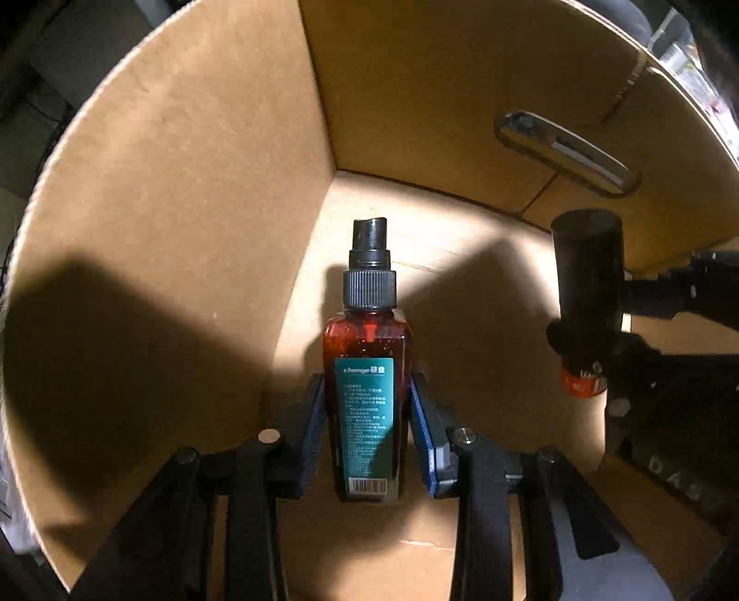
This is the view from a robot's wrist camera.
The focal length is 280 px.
range to point (330,377) = 10.4 centimetres
far object the amber spray bottle seen at (367,370) vs the cardboard box seen at (184,185) = The amber spray bottle
distance from camera to point (415,288) = 17.0 centimetres
depth reading for point (277,373) = 16.6 centimetres
Euclidean distance the cardboard box seen at (184,185) to the amber spray bottle seen at (367,370) = 8.8 centimetres
